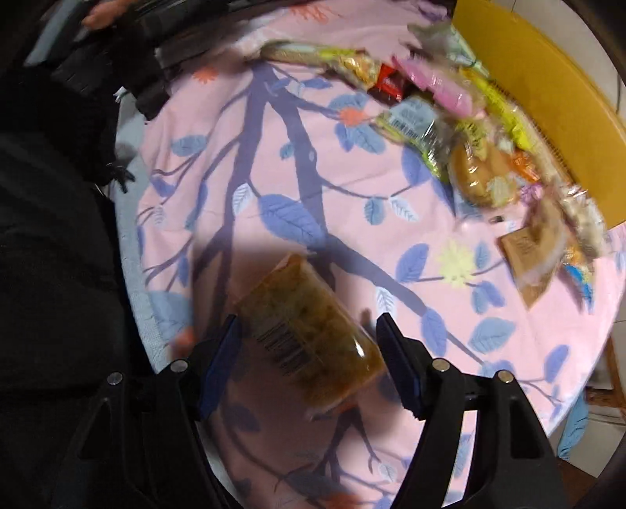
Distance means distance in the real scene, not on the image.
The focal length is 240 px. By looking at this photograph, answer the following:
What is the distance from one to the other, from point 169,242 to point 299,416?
15.8 centimetres

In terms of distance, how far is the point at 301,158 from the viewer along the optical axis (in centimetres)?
17.4

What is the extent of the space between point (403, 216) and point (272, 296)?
0.339 ft

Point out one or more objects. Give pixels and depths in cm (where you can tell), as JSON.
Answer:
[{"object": "counter", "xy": [390, 188], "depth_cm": 16.3}, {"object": "yellow box", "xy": [548, 98]}]

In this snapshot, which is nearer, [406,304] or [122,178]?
[406,304]

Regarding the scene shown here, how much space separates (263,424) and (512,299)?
20.3cm

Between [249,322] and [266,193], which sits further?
[266,193]

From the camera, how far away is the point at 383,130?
0.175m

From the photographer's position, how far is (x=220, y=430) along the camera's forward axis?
0.427ft

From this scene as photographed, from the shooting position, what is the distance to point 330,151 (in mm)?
174

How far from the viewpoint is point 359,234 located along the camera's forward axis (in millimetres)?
157

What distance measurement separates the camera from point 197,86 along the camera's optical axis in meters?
0.201

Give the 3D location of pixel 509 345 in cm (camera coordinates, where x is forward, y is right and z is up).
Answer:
(12.7, 15.1, -6.7)

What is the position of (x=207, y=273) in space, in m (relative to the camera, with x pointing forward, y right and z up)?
(0.157, -0.072, -0.011)

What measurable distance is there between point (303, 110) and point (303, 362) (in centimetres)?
19.8

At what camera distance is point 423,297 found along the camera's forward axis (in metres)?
0.143

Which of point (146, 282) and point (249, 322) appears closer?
point (249, 322)

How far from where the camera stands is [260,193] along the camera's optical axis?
0.554ft
